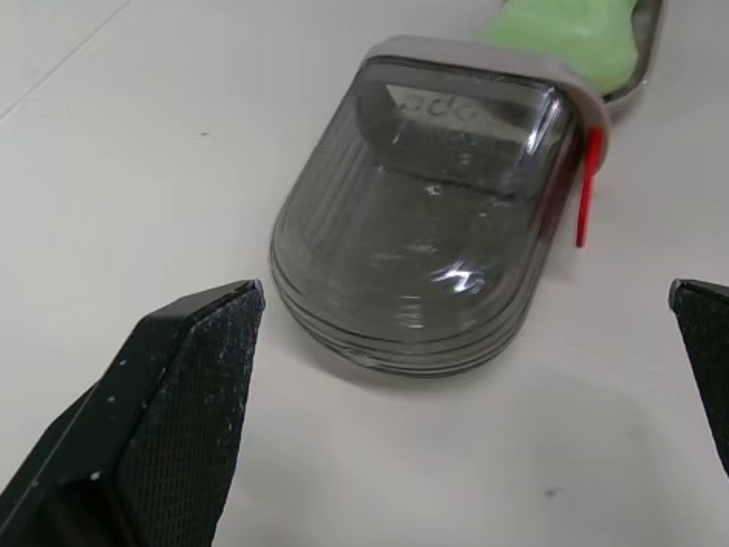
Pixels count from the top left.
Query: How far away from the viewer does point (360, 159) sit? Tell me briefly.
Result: Point (360, 159) sits 15.9 cm from the camera.
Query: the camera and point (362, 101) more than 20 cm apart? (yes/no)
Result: no
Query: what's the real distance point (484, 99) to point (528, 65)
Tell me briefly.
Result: The vector from point (484, 99) to point (528, 65) has a length of 1.4 cm.
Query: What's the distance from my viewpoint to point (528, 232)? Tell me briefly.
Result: From the viewpoint of this photo, point (528, 232) is 14.1 cm away.
